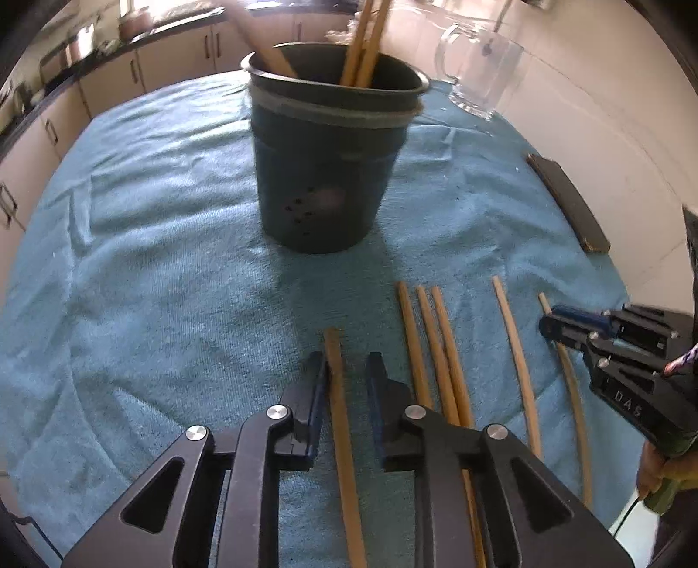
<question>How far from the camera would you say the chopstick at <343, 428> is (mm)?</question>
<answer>116mm</answer>
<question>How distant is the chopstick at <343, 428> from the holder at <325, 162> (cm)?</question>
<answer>11.8cm</answer>
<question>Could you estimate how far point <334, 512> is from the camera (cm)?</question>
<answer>9.6cm</answer>
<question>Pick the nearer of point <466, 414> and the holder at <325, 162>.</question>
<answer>The holder at <325, 162></answer>
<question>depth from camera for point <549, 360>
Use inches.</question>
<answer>5.8in</answer>
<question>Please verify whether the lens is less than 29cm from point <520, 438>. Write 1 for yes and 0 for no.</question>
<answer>1</answer>
